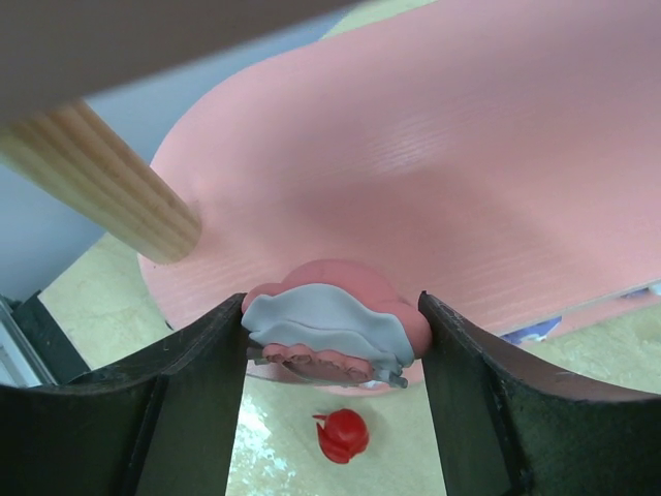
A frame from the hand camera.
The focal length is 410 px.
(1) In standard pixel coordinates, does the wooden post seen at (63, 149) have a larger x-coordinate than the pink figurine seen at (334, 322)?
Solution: no
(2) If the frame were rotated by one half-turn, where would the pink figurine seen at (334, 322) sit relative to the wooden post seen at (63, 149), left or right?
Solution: left
